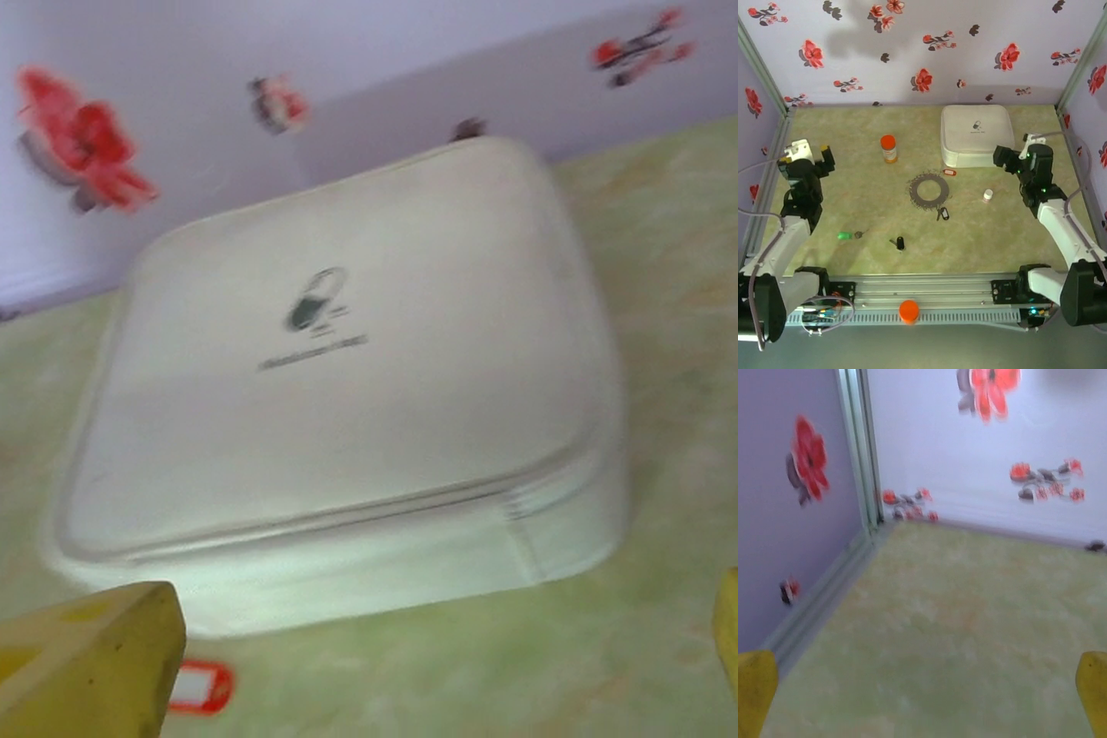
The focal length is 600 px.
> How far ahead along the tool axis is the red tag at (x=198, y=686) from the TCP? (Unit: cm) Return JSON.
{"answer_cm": 13.1}
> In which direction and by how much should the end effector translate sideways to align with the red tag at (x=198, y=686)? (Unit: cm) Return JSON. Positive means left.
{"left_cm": 11.9}
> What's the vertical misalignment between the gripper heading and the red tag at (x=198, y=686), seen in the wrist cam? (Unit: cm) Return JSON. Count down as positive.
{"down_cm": 19.2}
